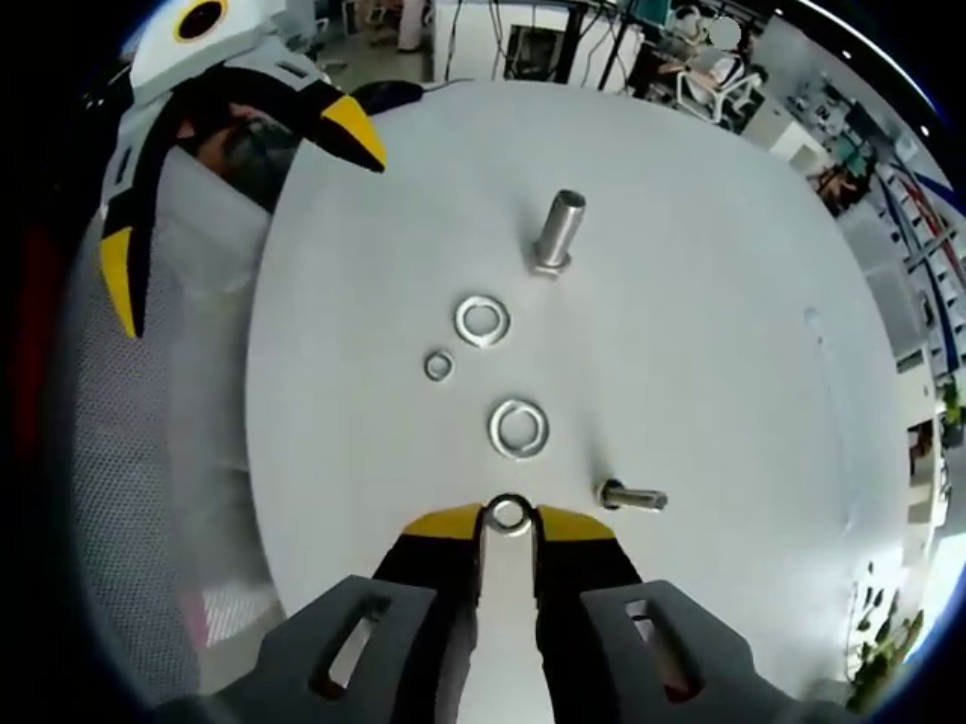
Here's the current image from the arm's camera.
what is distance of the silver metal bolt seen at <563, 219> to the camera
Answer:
About 0.165 metres.
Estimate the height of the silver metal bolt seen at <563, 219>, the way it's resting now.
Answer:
About 0.065 metres.
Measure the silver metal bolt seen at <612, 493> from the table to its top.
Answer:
About 0.059 metres.
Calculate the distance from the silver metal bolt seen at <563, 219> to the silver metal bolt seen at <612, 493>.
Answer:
About 0.156 metres.
